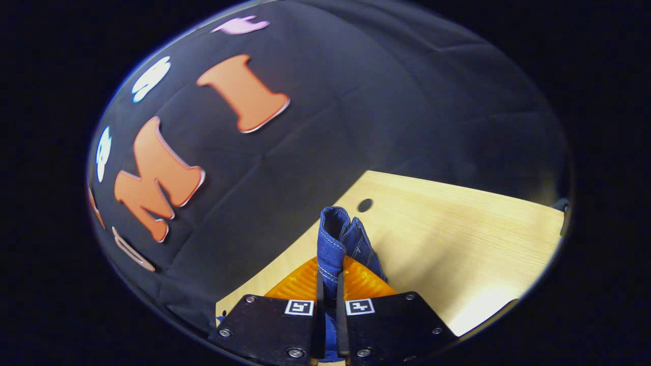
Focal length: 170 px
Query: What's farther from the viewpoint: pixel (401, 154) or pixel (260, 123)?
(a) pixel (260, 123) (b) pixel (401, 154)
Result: b
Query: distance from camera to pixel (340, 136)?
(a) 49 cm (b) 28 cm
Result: a
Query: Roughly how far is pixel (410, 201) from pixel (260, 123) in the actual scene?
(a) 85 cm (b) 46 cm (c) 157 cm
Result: b
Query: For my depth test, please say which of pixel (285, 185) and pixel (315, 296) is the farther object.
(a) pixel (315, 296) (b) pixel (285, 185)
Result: b
